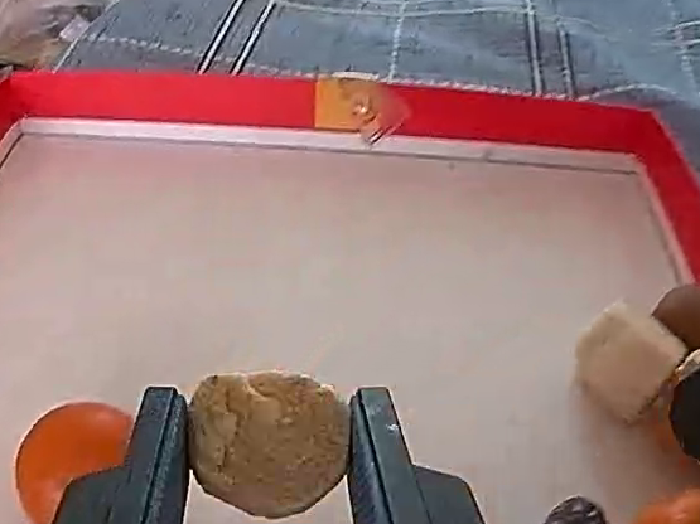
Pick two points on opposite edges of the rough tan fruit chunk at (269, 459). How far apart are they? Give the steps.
Real size ≈ 2.3 cm
Endpoints: (266, 372), (272, 519)
Size in pixels = √((272 - 266)² + (519 - 372)²) = 147 px
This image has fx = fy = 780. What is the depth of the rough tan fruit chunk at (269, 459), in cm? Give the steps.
Distance from the camera = focal length · real size / size in pixels = 780 · 2.3 / 147 = 12.2 cm
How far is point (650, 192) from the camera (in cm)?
26.8
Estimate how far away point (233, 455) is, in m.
0.112
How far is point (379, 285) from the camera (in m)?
0.238
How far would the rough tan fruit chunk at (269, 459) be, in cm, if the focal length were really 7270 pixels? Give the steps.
Distance from the camera = focal length · real size / size in pixels = 7270 · 2.3 / 147 = 113.7 cm
